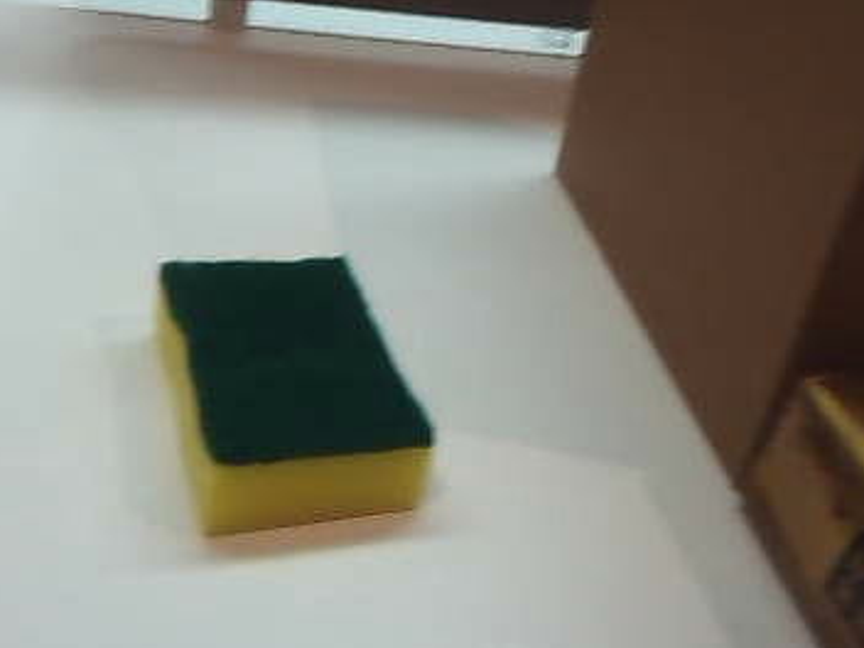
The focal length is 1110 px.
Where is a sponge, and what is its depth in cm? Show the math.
Pixel: (305, 428)
Endpoints: (178, 401), (396, 371)
Span in pixels = √((396 − 178)² + (401 − 371)²) = 220 px
Real span ≈ 7.0 cm
Depth = focal length × real span ÷ span in pixels = 1110 × 7.0 ÷ 220 = 35.3 cm
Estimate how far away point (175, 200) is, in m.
0.487
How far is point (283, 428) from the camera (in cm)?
33.0
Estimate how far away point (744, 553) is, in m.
0.363
